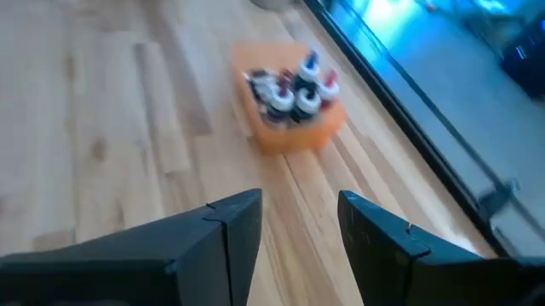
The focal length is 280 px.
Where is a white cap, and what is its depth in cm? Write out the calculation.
Pixel: (309, 105)
Opposite edges: (297, 96), (319, 107)
Span in pixels = √((319 − 297)² + (107 − 96)²) = 25 px
Real span ≈ 3.2 cm
Depth = focal length × real span ÷ span in pixels = 280 × 3.2 ÷ 25 = 35.8 cm
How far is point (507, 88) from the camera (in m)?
2.189
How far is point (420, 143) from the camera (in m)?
0.464
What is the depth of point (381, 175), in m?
0.425
